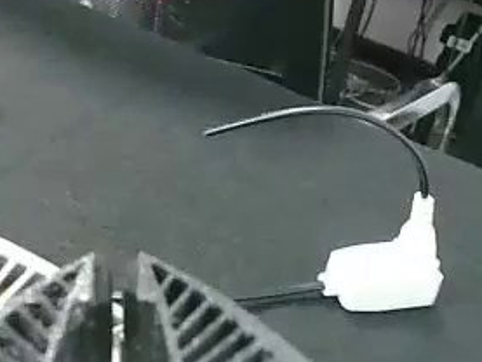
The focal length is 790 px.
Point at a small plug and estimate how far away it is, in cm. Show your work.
Pixel: (395, 274)
Edge pixels: (327, 260), (436, 248)
Apparent span = √((436 - 327)² + (260 - 248)²) = 110 px
Actual span ≈ 5.3 cm
Depth = focal length × actual span / apparent span = 790 × 5.3 / 110 = 38.1 cm
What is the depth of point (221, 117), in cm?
52.1
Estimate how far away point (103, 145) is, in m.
0.475
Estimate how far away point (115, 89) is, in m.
0.534
